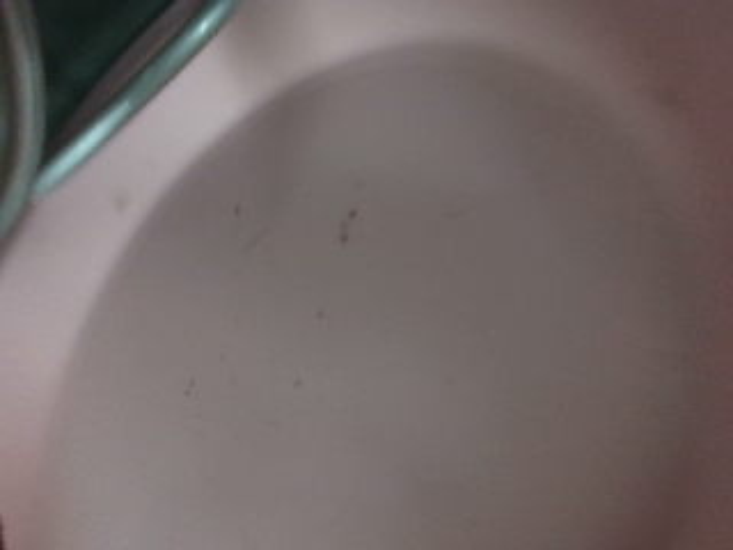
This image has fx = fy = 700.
* **sensor-to-spot at (392, 193) distance:** 10 centimetres
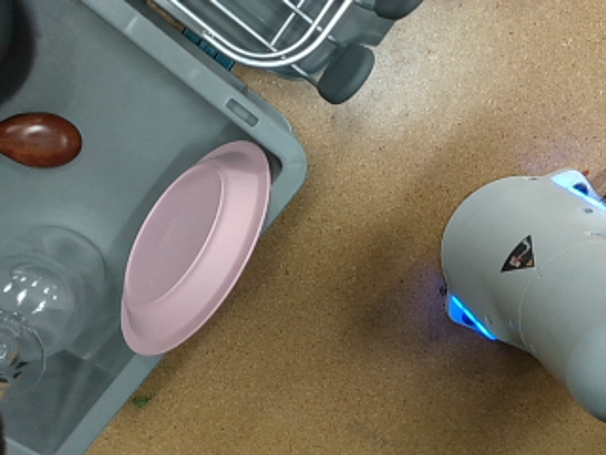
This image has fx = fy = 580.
* **sensor-to-spot at (478, 203) distance:** 54 centimetres
